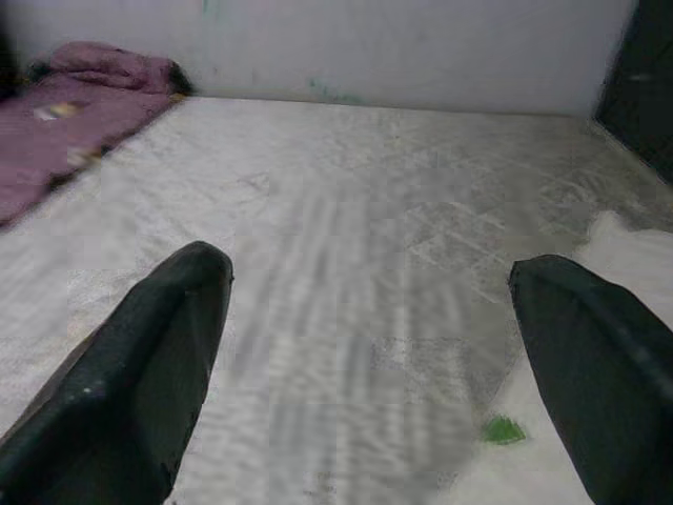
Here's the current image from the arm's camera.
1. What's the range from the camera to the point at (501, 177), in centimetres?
Maybe 93.6 cm.
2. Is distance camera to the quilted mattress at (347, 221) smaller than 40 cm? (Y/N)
N
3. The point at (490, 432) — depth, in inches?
Roughly 14.4 in from the viewpoint.
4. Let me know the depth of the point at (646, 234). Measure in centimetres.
Its depth is about 57.3 cm.
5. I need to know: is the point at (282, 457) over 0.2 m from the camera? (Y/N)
Y
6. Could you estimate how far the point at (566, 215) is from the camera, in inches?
About 32.3 in from the camera.
